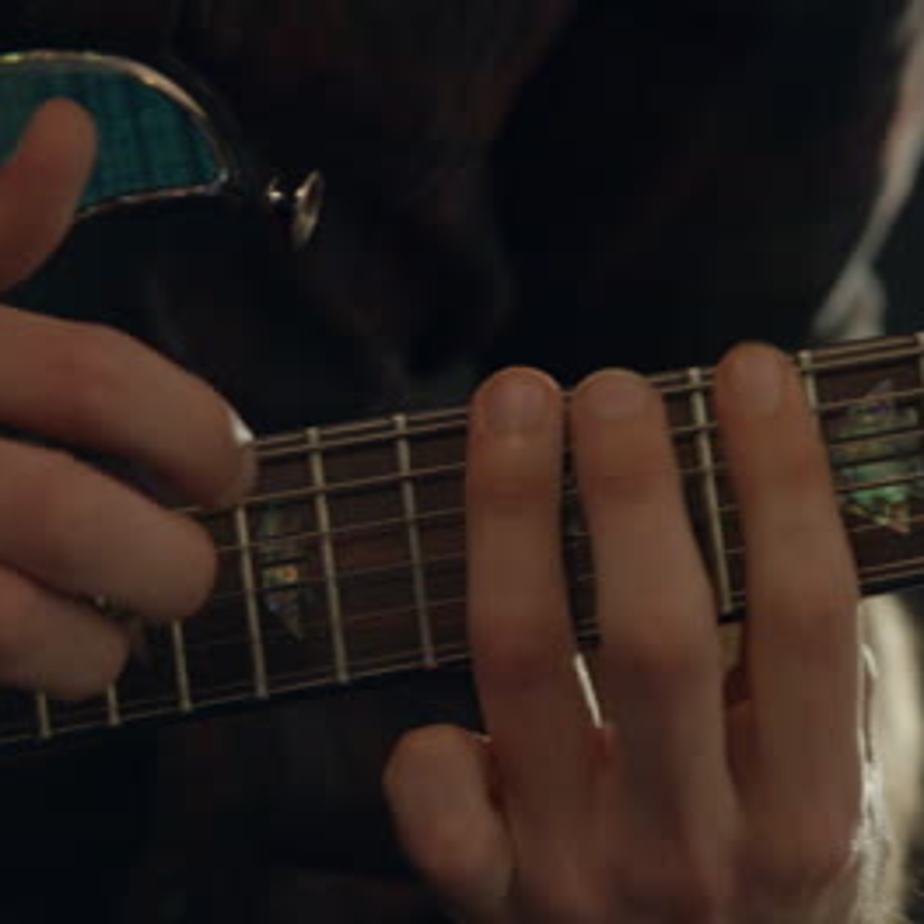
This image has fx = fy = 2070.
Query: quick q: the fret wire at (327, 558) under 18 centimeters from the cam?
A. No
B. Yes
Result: A
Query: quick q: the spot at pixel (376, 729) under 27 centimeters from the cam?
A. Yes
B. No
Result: B
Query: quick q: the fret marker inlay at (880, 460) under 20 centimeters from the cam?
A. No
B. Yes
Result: A
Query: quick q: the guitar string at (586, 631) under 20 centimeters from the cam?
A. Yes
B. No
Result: B
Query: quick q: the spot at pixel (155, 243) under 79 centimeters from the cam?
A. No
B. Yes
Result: B
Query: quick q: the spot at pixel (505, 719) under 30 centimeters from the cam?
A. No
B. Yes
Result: A
